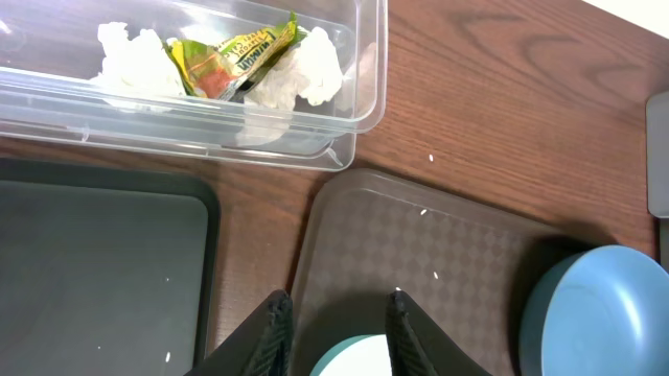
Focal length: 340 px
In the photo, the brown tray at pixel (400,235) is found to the right of the gripper.
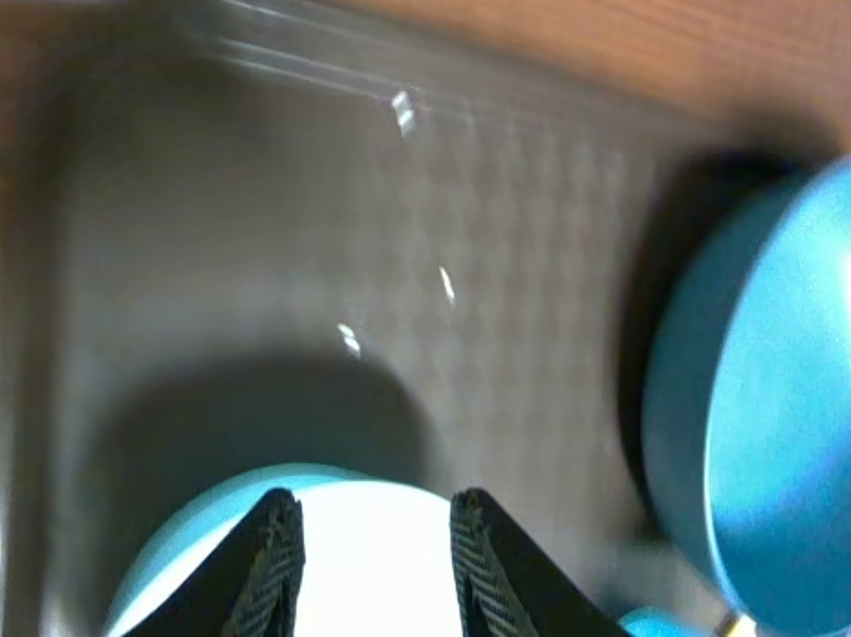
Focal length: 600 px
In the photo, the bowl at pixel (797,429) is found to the right of the gripper.
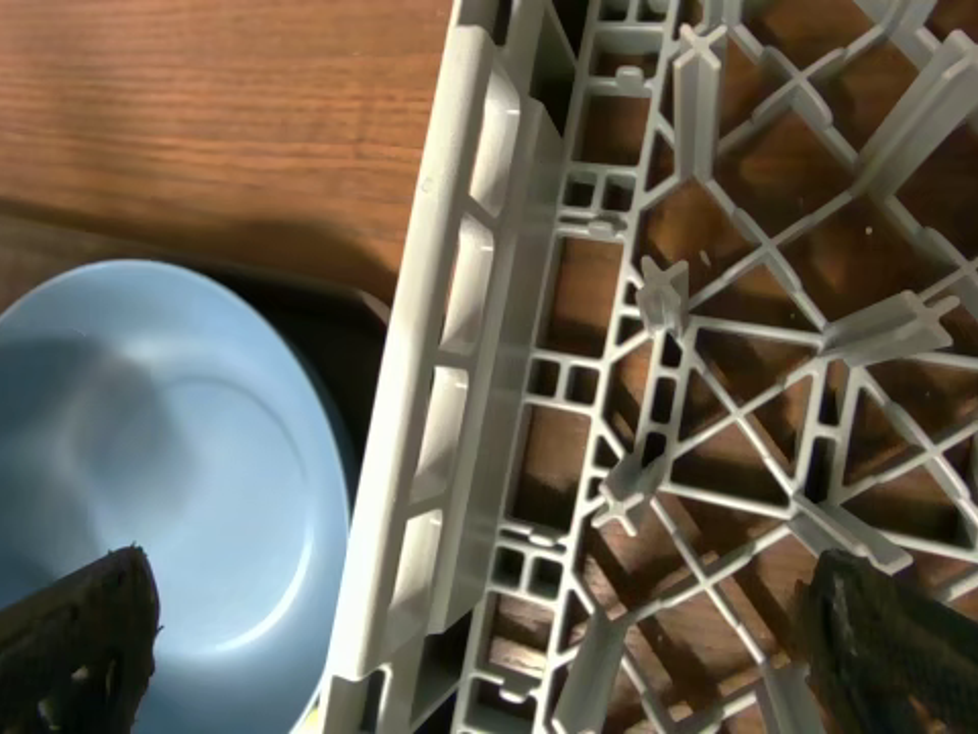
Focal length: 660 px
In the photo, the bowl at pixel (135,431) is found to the left of the gripper.
